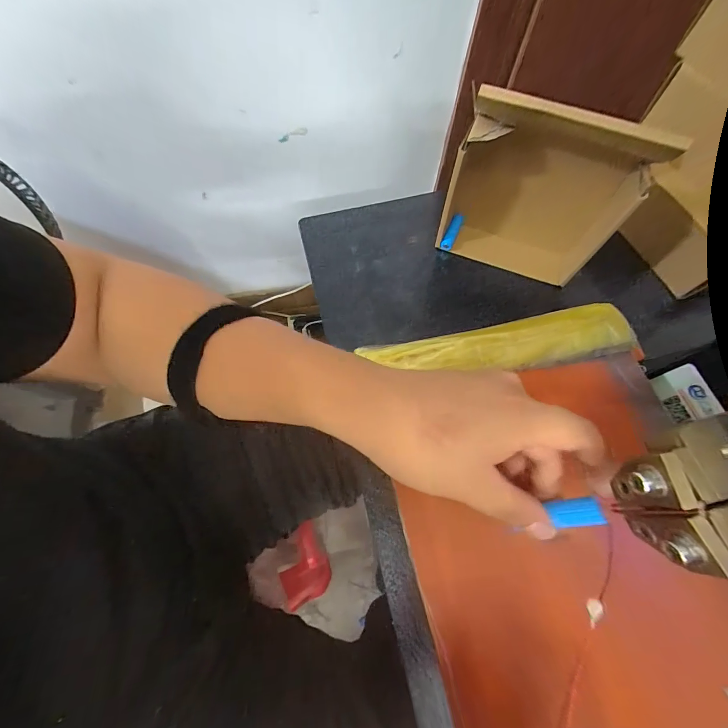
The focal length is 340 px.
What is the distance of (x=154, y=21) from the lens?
0.359 m

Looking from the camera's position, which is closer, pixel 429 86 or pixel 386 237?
pixel 386 237

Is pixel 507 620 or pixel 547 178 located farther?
pixel 547 178

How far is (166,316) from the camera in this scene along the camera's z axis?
252 mm

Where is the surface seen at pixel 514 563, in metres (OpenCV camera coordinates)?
(0.097, 0.128, 0.216)

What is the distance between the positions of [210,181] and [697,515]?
75.6 cm

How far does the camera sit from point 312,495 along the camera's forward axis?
17.12 inches

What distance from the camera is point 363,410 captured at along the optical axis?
0.186 m

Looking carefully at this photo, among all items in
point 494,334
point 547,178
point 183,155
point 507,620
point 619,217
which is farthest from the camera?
point 183,155

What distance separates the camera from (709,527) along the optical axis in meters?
0.123

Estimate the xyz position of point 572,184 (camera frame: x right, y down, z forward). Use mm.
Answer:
(212, -182, 342)

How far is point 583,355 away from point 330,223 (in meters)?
0.335

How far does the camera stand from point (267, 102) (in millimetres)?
496

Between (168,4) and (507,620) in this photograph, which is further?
(168,4)

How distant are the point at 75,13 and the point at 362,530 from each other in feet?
3.473

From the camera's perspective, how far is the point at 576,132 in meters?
0.281

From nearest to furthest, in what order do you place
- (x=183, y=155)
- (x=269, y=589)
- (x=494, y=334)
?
(x=494, y=334), (x=269, y=589), (x=183, y=155)

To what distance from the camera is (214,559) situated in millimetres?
394

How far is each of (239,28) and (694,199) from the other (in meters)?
0.522

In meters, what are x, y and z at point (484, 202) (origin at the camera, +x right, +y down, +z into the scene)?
(0.144, -0.195, 0.405)

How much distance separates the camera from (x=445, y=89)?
661mm

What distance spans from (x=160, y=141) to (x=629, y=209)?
658mm

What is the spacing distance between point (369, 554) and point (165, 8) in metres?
1.050
